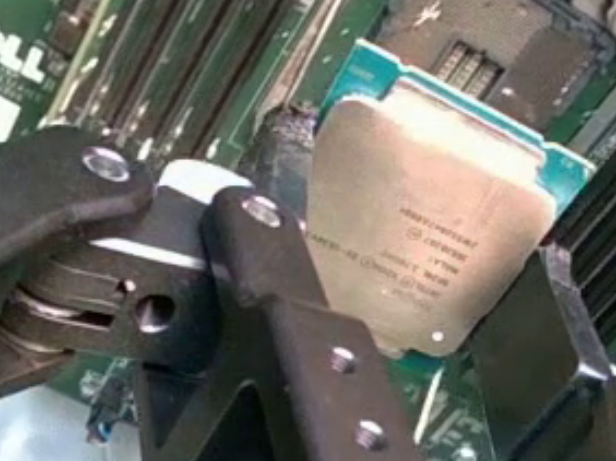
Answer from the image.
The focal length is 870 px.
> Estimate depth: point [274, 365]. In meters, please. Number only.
0.081
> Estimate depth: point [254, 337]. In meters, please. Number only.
0.088
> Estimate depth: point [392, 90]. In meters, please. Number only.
0.138
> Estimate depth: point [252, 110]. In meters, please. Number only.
0.215
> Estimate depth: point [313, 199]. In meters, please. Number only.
0.144
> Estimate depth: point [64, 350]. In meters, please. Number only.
0.104
